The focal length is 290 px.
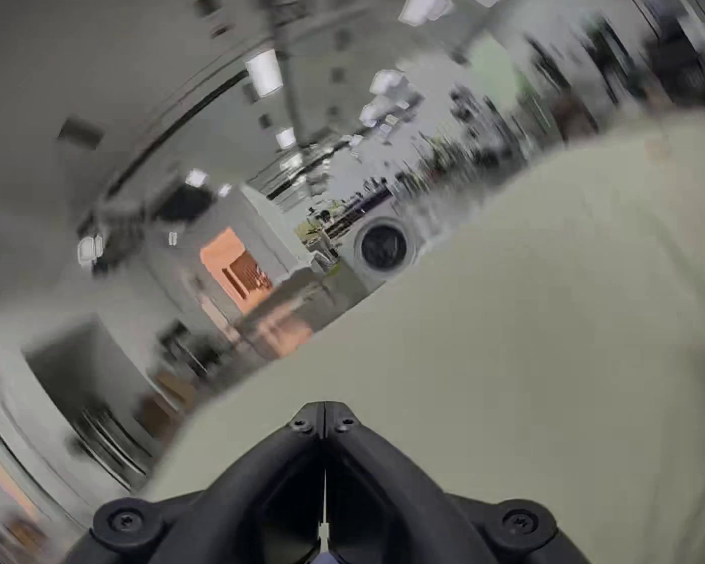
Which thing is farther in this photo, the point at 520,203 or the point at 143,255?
the point at 143,255

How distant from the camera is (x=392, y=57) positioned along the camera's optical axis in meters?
5.936

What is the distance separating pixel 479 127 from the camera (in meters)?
4.321

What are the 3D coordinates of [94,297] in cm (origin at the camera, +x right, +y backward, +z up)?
(-500.2, -399.5, -32.3)

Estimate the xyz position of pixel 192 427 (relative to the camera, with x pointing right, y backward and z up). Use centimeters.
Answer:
(-63.2, -93.1, -59.7)

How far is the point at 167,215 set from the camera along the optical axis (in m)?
5.146

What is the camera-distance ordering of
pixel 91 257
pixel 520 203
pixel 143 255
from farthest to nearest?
pixel 143 255 > pixel 91 257 > pixel 520 203

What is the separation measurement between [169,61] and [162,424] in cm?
691.9

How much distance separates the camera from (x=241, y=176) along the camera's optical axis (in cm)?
837.4

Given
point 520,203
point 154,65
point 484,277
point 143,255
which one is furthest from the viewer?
point 143,255

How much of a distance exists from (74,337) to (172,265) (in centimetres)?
291.0

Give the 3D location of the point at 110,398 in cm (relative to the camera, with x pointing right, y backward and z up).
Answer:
(-482.3, -400.8, -242.0)

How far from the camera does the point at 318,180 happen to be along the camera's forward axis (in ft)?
28.407

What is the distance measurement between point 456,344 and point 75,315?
5800mm

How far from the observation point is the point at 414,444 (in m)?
0.332

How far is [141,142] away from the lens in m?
4.762

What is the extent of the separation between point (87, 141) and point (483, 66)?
8036mm

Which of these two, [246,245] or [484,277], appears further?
[246,245]

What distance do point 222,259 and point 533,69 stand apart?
25.668 ft

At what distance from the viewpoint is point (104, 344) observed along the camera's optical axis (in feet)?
12.849

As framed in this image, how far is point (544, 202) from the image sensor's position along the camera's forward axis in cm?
66.0

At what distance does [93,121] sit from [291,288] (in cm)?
553.1

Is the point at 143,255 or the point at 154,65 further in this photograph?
the point at 143,255
